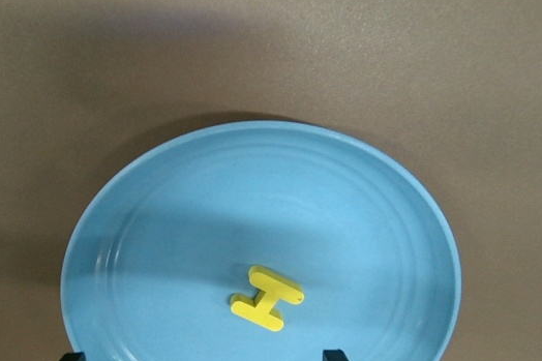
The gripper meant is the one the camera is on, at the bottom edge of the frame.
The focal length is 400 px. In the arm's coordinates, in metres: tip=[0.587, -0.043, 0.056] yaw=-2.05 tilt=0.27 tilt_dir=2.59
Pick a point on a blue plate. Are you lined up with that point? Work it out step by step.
Blue plate: at (295, 199)
Spot straight below the gripper: (212, 284)
Error right in the image ≈ 0.042 m
Error up in the image ≈ 0.048 m
Image right, in the arm's axes = (cos(yaw), sin(yaw)) = (cos(-2.05), sin(-2.05)) = (-0.461, -0.887)
Image up, in the arm's axes = (-sin(yaw), cos(yaw)) = (0.887, -0.461)
Move = error right × image right + error up × image up = 0.042 × (-0.461, -0.887) + 0.048 × (0.887, -0.461) = (0.023, -0.059) m
Goal = tip + move = (0.587, -0.043) + (0.023, -0.059) = (0.610, -0.102) m
Length of the move = √(0.023² + (-0.059)²) = 0.063 m
Lined up (within 0.02 m)? 0.063 ≥ 0.02, so no
